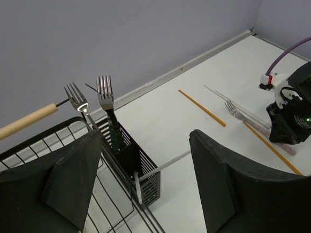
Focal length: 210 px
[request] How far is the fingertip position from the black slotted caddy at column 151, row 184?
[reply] I estimate 222 mm.
